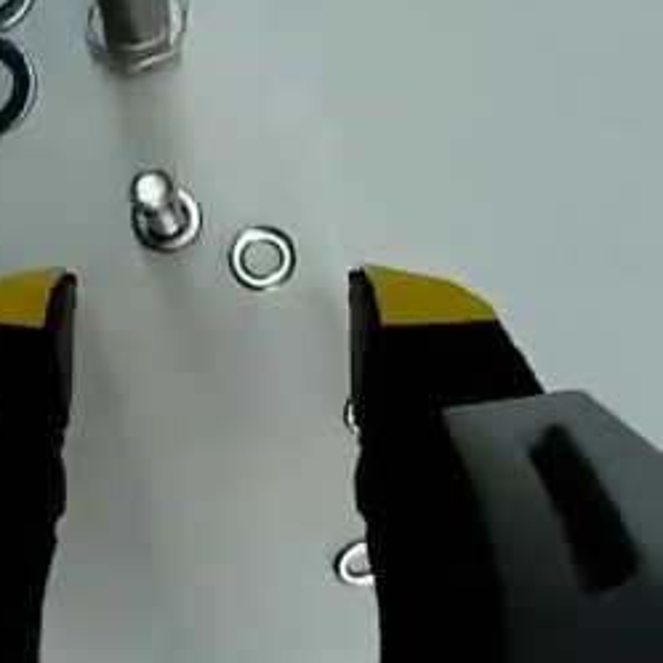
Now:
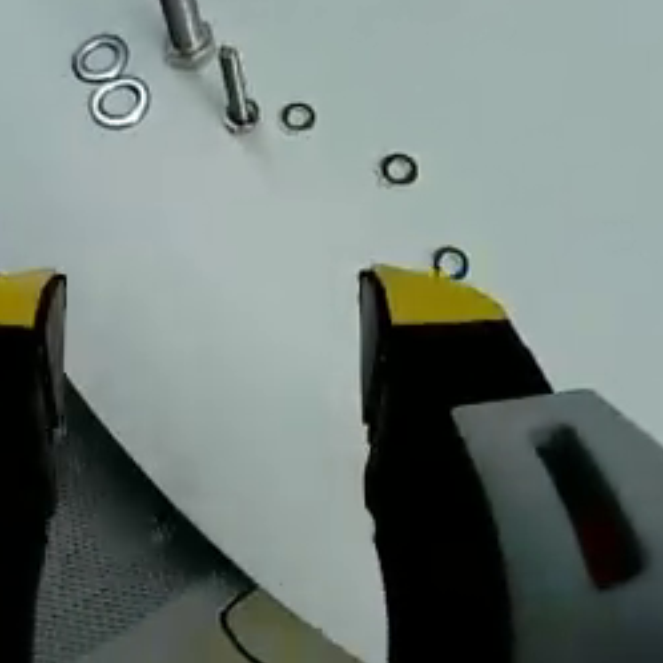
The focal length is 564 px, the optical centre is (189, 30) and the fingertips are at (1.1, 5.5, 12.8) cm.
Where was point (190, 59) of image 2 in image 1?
[125, 59]
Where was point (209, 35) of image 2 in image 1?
[178, 25]
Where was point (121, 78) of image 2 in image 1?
[8, 35]
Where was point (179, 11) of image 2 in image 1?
out of view
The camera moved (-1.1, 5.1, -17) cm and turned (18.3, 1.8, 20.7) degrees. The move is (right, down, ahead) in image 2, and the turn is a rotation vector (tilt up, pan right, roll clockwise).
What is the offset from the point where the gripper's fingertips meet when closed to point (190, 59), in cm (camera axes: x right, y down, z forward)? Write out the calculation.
Same point in image 1: (125, 59)
Lens distortion: small
Corrected for the turn = (125, 59) rotated by (-18.3, -1.8, -20.7) degrees = (151, 272)
Shift in y = 272 - 59 = 213 px
Pixels from centre = 272 - 30 = 242 px
Depth = (focal length * move down - pixels from centre * move ahead) / shift = (564 * 5.1 - 242 * (-17)) / 213 = (2876.4 - (-4114)) / 213 = 6990.4 / 213 = 32.8 cm
Right of the camera = (x - centre x) * depth / focal length = (190 - 189) * 32.8 / 564 = 0.1 cm
Down from the camera = (y - centre y) * depth / focal length = (59 - 30) * 32.8 / 564 = 1.7 cm
Offset = (right, down, depth) - fingertips = (0.1, 1.7, 32.8) - (1.1, 5.5, 12.8) = (-1.0, -3.8, 20.0) cm
If I closed now, would that point be between the fingertips? no
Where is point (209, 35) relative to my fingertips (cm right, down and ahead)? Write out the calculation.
Same point in image 1: (178, 25)
Lens distortion: small
Corrected for the turn = (178, 25) rotated by (-18.3, -1.8, -20.7) degrees = (192, 215)
Shift in y = 215 - 35 = 180 px
Pixels from centre = 215 - 30 = 185 px
Depth = (focal length * move down - pixels from centre * move ahead) / shift = (564 * 5.1 - 185 * (-17)) / 180 = (2876.4 - (-3145)) / 180 = 6021.4 / 180 = 33.5 cm
Right of the camera = (x - centre x) * depth / focal length = (209 - 189) * 33.5 / 564 = 1.2 cm
Down from the camera = (y - centre y) * depth / focal length = (35 - 30) * 33.5 / 564 = 0.3 cm
Offset = (right, down, depth) - fingertips = (1.2, 0.3, 33.5) - (1.1, 5.5, 12.8) = (0.1, -5.2, 20.7) cm
If I closed now, would that point be between the fingertips? no
